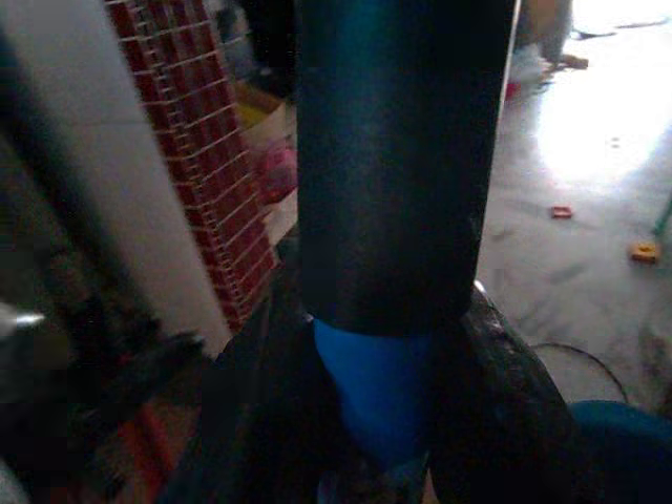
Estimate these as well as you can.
farther from camera (the point at (224,191) vs the point at (396,415))	point at (224,191)
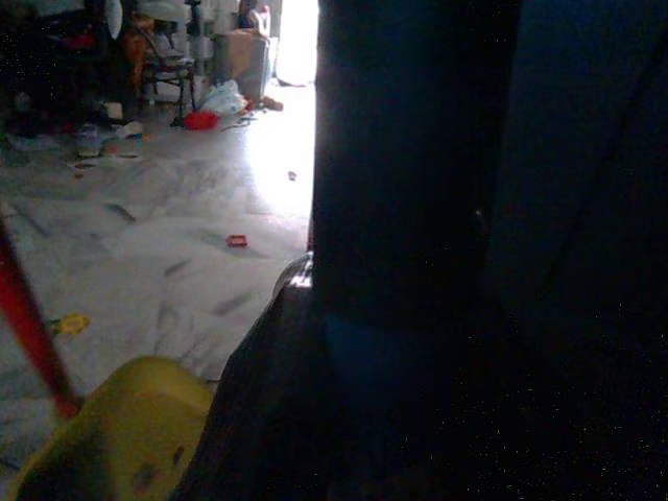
farther from camera (the point at (338,318) vs the point at (197,351))	point at (197,351)
